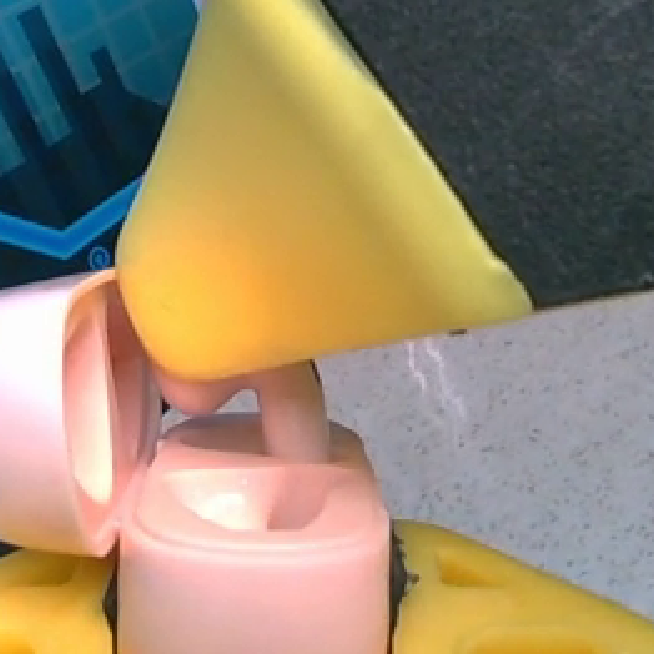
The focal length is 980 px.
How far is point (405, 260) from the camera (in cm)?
6.5
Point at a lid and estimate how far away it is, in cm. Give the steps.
Position in the image: (33, 403)
Edge pixels: (11, 290), (63, 552)
Span in pixels = sqrt((63 - 11)^2 + (552 - 290)^2) = 267 px
Physical span: about 2.0 cm
Depth = focal length * physical span / span in pixels = 980 * 2.0 / 267 = 7.3 cm
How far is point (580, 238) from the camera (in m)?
0.06
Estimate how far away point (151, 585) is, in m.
0.07
